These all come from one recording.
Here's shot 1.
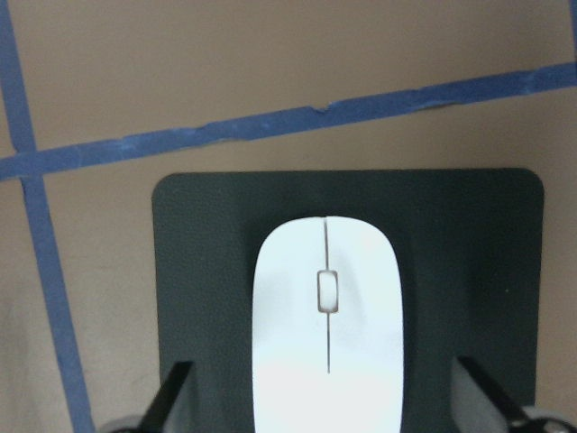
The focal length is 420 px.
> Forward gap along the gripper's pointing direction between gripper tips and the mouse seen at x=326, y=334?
0.014 meters
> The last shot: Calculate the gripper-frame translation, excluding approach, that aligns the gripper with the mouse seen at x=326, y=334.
0.003 meters right; 0.009 meters up
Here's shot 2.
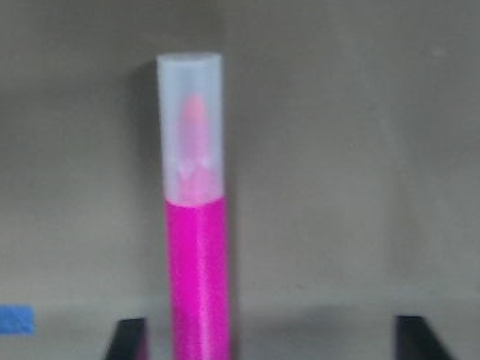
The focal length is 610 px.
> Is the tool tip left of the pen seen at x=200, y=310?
no
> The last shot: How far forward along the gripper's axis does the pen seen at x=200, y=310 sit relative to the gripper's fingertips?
0.025 meters
